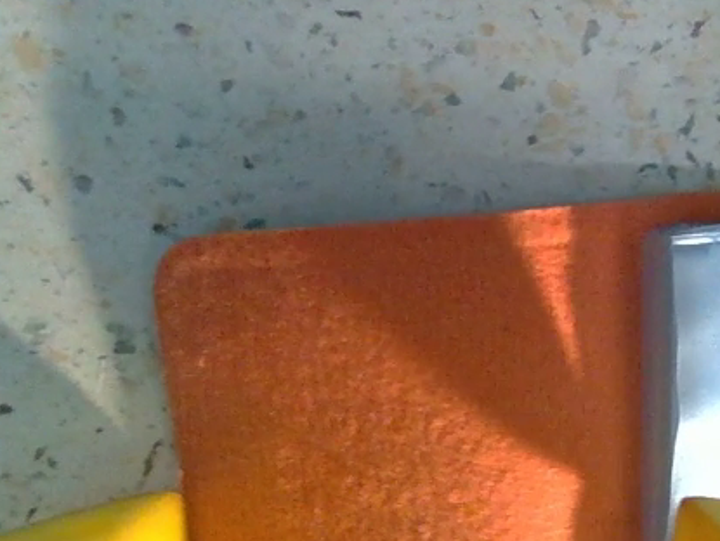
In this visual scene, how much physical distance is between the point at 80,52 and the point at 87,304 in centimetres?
3.2

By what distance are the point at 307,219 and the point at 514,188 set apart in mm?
30

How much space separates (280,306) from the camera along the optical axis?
0.092m

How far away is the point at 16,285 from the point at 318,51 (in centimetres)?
4.9

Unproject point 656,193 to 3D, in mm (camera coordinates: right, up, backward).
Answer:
(45, 12, -99)

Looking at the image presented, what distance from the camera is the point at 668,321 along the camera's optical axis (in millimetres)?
99

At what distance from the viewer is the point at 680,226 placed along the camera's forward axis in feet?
0.321

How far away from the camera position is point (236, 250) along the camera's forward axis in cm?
9.1

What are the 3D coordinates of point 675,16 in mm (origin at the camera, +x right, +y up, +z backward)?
(47, 38, -96)

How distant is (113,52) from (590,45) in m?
0.065

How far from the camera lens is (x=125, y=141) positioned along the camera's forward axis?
3.52 inches

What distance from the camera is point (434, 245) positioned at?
9.3cm

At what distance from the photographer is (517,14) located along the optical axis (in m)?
0.094

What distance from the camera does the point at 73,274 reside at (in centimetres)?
9.0

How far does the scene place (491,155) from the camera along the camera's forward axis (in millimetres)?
95

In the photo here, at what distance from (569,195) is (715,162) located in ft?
0.080

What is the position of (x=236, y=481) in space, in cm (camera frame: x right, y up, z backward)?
(-1.7, -2.9, -9.4)
